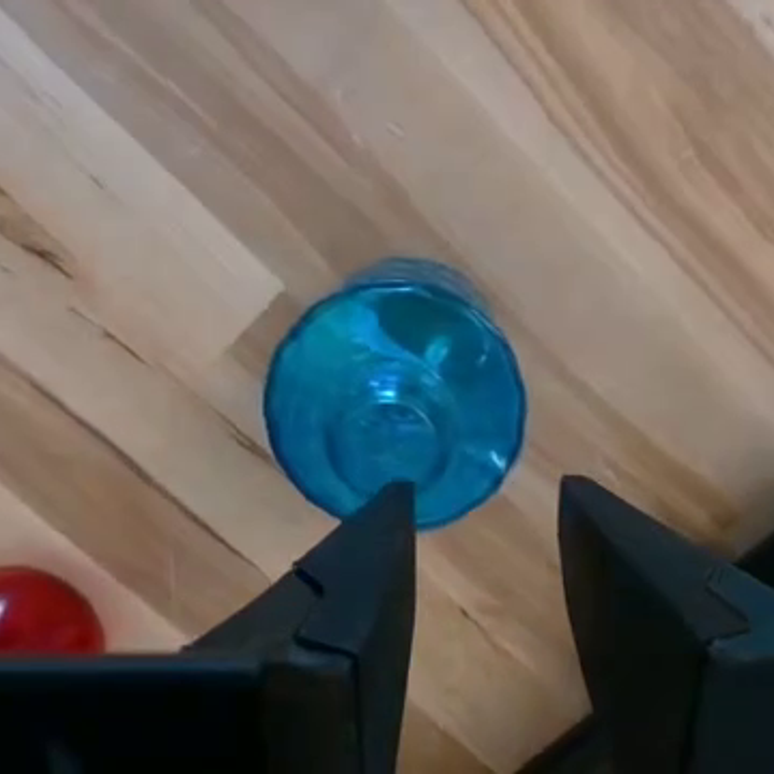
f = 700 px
Which side edge of the image is the small red vase at (9, 611) not nearer to than the blue vase at (396, 405), right or left? Answer: right
If you faced the camera, which of your ears, left or right, would be nearer to the small red vase at (9, 611)? Answer: right
If a printer prints this photo starting from its top edge, which of the blue vase at (396, 405) or the small red vase at (9, 611) gets printed first? Answer: the blue vase
